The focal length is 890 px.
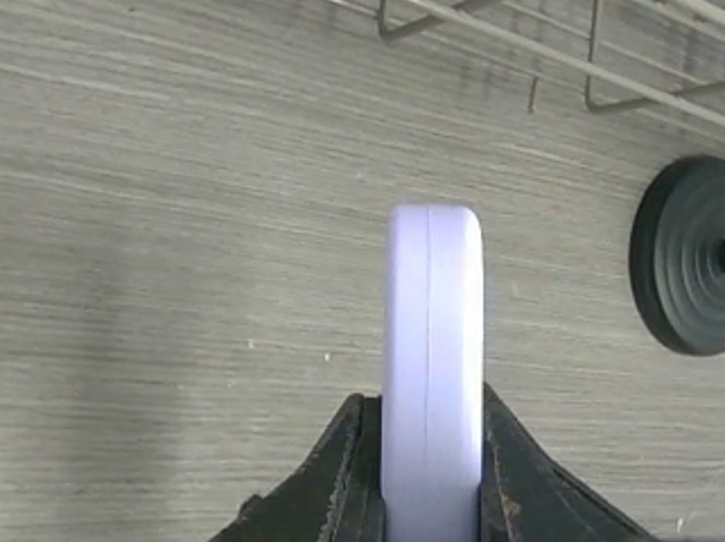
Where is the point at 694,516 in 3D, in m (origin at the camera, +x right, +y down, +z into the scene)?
(0.193, 0.142, 0.493)

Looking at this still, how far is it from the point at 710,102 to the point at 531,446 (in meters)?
0.426

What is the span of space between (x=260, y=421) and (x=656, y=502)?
0.802 feet

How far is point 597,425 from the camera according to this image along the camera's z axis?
1.485 ft

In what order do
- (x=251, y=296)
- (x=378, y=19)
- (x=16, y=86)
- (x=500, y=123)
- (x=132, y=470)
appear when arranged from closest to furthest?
(x=16, y=86) → (x=132, y=470) → (x=251, y=296) → (x=378, y=19) → (x=500, y=123)

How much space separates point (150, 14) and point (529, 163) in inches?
7.34

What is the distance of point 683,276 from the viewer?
1.508 ft

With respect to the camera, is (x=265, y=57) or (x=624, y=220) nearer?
(x=265, y=57)

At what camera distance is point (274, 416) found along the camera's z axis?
36.3cm

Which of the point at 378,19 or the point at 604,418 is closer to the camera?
the point at 378,19

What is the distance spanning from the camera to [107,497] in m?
0.331

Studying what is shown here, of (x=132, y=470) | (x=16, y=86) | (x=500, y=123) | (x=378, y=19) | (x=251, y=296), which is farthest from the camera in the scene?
(x=500, y=123)

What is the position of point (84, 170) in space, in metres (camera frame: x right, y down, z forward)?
(-0.097, -0.035, 0.325)

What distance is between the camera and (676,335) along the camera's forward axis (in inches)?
18.30

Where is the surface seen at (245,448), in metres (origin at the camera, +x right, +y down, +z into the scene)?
(-0.046, 0.071, 0.356)

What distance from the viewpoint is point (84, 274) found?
326mm

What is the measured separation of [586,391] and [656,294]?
64 mm

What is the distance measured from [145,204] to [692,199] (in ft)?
0.935

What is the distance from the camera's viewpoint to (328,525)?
0.295 ft

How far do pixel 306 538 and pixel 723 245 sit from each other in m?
0.434

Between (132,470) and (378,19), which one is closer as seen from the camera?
(132,470)

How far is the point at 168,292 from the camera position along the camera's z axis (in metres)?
0.341

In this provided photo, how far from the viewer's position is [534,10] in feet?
1.399
